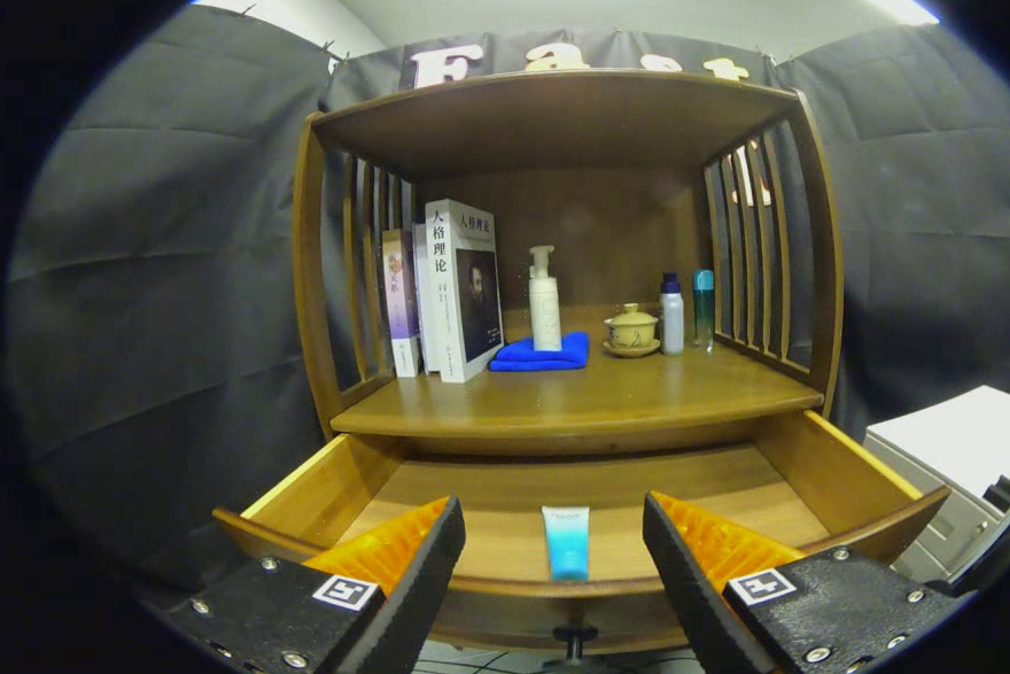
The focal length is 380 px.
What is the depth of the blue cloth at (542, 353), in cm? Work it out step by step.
True span ≈ 13.6 cm
Edge pixels: (494, 358), (588, 349)
Apparent span = √((588 − 494)² + (358 − 349)²) = 94 px
Distance = focal length × true span / apparent span = 380 × 13.6 / 94 = 55.0 cm
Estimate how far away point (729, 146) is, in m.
0.449
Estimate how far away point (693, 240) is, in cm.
62.9
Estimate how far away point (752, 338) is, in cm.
50.3
